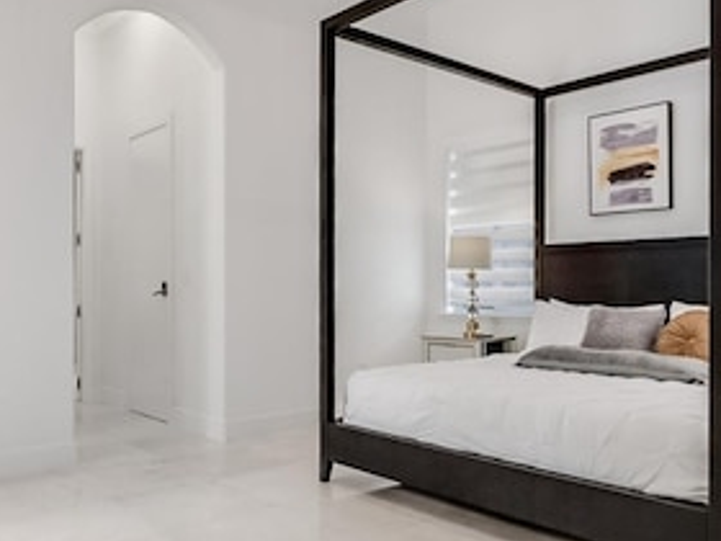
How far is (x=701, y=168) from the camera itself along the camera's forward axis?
4.59 meters

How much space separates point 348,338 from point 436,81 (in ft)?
7.15

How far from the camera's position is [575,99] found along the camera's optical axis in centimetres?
510

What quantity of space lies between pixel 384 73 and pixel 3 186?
312 centimetres

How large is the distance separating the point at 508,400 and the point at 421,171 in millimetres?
3261

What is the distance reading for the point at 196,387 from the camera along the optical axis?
16.1ft

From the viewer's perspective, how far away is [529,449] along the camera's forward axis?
9.56 ft

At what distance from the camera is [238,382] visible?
186 inches

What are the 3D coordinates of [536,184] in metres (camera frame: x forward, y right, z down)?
(5.17, 1.17, -0.58)

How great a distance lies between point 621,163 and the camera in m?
4.88

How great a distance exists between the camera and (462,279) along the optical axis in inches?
229

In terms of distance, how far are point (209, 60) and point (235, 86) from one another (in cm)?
23

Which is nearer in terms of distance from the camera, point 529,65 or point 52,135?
point 52,135

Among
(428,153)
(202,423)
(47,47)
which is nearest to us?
(47,47)

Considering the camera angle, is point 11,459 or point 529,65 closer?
point 11,459

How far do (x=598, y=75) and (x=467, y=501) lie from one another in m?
3.02

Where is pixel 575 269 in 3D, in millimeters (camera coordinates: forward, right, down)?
(4969, 1372, -6)

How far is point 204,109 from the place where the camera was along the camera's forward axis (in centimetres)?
490

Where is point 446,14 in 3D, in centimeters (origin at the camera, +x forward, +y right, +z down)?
(599, 66, -204)

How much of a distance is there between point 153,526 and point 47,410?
1.20 meters

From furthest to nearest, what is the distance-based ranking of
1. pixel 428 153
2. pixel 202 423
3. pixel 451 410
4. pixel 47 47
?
pixel 428 153, pixel 202 423, pixel 47 47, pixel 451 410

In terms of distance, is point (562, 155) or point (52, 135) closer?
point (52, 135)

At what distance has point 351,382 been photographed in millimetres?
3733
